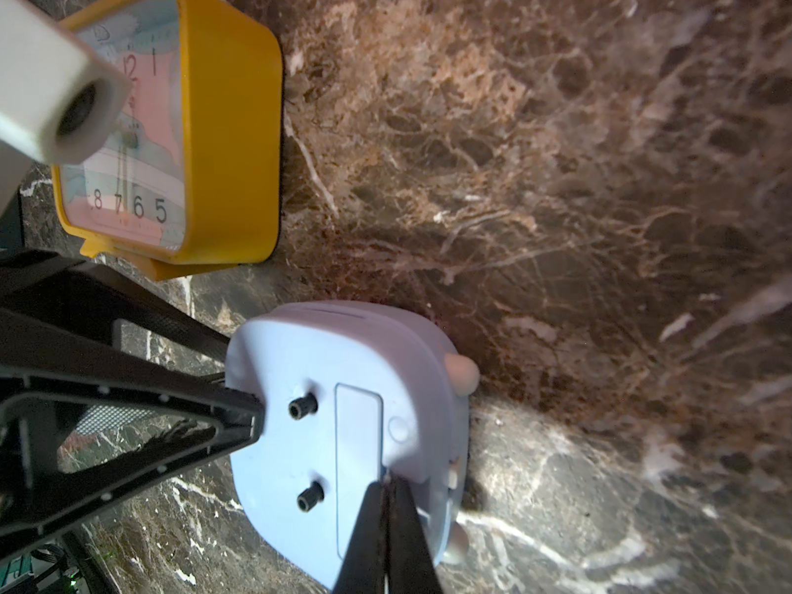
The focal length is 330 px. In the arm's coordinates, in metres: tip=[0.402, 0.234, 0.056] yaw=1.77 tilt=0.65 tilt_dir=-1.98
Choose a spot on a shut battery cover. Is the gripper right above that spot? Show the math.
Shut battery cover: at (356, 464)
Spot straight below the gripper: (408, 470)
Offset right in the picture ≈ -0.016 m
Offset up in the picture ≈ -0.001 m
Picture right, in the arm's axes = (cos(yaw), sin(yaw)) = (cos(1.77), sin(1.77)) = (-0.198, 0.980)
Picture up, in the arm's axes = (-sin(yaw), cos(yaw)) = (-0.980, -0.198)
Move = offset right * picture right + offset up * picture up = -0.016 * (-0.198, 0.980) + (-0.001) * (-0.980, -0.198) = (0.004, -0.015) m
Target = tip + move = (0.402, 0.234) + (0.004, -0.015) = (0.406, 0.219) m
Distance to move = sqrt(0.004^2 + (-0.015)^2) = 0.016 m
Lined up (within 0.02 m)? 0.016 < 0.02, so yes
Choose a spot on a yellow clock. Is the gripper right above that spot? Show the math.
Yellow clock: at (230, 129)
Spot straight below the gripper: (408, 470)
Offset right in the picture ≈ -0.077 m
Offset up in the picture ≈ 0.110 m
Picture right, in the arm's axes = (cos(yaw), sin(yaw)) = (cos(1.77), sin(1.77)) = (-0.198, 0.980)
Picture up, in the arm's axes = (-sin(yaw), cos(yaw)) = (-0.980, -0.198)
Move = offset right * picture right + offset up * picture up = -0.077 * (-0.198, 0.980) + 0.110 * (-0.980, -0.198) = (-0.093, -0.097) m
Target = tip + move = (0.402, 0.234) + (-0.093, -0.097) = (0.309, 0.137) m
Distance to move = sqrt((-0.093)^2 + (-0.097)^2) = 0.134 m
Lined up (within 0.02 m)? 0.134 >= 0.02, so no
